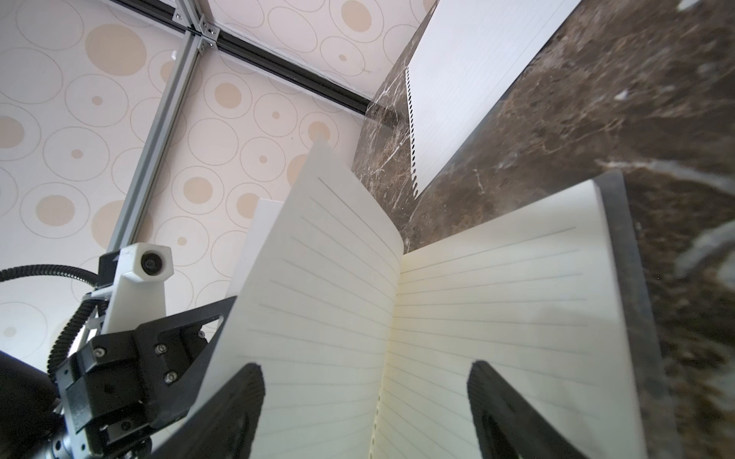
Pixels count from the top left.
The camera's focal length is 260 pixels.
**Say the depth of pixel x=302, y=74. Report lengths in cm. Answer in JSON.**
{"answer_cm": 64.1}

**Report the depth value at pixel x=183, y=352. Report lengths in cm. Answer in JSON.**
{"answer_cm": 19.8}

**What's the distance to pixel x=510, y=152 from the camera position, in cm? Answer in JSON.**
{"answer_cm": 15.6}

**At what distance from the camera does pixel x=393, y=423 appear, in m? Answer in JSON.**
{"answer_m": 0.189}

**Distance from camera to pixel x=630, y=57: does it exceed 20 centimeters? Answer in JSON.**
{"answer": false}

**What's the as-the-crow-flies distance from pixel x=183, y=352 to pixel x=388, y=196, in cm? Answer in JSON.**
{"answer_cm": 25.2}

